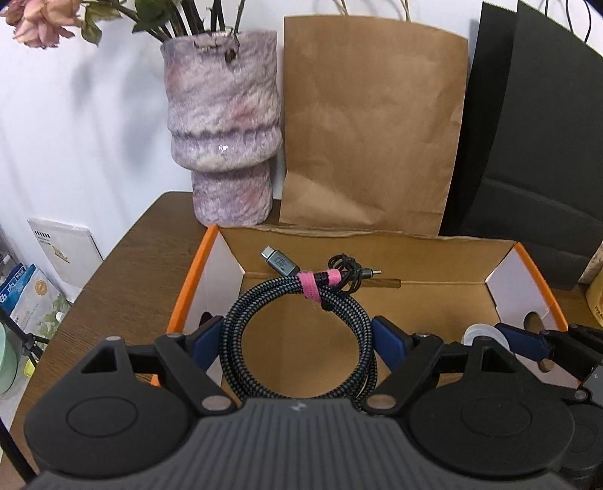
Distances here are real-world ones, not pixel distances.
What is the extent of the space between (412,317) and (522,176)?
7.67 inches

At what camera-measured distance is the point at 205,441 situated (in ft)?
0.14

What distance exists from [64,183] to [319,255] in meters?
0.68

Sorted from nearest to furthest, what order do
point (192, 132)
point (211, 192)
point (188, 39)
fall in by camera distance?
point (188, 39)
point (192, 132)
point (211, 192)

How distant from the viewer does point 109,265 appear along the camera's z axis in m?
0.30

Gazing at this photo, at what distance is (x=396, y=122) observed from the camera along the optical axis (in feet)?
0.87

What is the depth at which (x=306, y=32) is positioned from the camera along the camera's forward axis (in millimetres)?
237

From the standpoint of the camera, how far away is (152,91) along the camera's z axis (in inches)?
13.57

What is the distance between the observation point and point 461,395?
0.181 feet

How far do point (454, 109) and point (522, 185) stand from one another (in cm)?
11.2

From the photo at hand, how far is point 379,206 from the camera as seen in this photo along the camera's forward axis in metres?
0.32

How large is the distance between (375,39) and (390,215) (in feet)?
0.68

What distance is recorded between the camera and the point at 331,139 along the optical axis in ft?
0.98

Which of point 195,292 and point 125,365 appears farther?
point 195,292

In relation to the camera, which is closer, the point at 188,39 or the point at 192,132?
the point at 188,39

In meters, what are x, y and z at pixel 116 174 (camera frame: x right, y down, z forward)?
(-0.371, -0.157, 0.467)

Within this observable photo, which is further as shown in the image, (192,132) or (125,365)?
(192,132)

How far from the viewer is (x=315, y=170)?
33.3cm

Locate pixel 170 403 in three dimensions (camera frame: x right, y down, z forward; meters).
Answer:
(-0.030, 0.036, 0.054)

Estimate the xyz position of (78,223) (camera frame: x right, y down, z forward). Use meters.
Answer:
(-0.611, -0.078, 0.599)

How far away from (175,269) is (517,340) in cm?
34.3

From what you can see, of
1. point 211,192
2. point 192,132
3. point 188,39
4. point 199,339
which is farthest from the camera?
point 211,192

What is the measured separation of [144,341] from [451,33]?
0.44m
